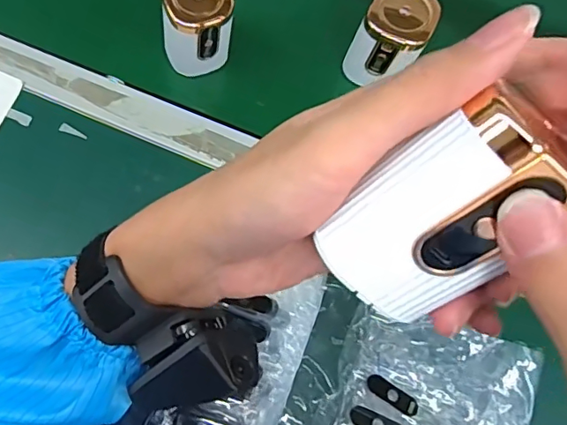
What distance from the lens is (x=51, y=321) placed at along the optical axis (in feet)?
0.745

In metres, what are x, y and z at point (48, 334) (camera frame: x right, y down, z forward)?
(-0.110, 0.057, 0.226)

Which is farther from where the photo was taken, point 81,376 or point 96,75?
point 96,75

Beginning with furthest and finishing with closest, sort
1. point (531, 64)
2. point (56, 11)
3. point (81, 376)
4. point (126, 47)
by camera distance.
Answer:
point (126, 47) → point (56, 11) → point (81, 376) → point (531, 64)

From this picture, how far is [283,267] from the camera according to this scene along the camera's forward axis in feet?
0.759

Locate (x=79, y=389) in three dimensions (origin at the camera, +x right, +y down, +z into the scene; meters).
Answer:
(-0.098, 0.085, 0.235)

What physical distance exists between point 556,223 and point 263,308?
250mm

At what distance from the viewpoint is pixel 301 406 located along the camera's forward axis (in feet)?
1.274

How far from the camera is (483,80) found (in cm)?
16.2

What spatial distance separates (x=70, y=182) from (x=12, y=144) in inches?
2.46

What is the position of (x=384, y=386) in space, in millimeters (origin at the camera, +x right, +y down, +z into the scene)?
(71, 130, 404)

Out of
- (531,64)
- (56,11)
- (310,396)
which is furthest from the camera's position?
(56,11)

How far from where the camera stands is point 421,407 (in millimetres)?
408

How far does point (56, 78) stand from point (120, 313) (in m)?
0.309

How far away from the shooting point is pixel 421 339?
427 mm

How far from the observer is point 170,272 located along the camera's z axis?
21.4cm

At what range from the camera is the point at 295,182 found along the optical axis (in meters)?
0.173

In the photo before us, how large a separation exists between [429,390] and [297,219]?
285 millimetres

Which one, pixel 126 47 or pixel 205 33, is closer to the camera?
pixel 205 33

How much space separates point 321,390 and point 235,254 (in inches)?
8.92

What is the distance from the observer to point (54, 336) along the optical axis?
22.8 cm
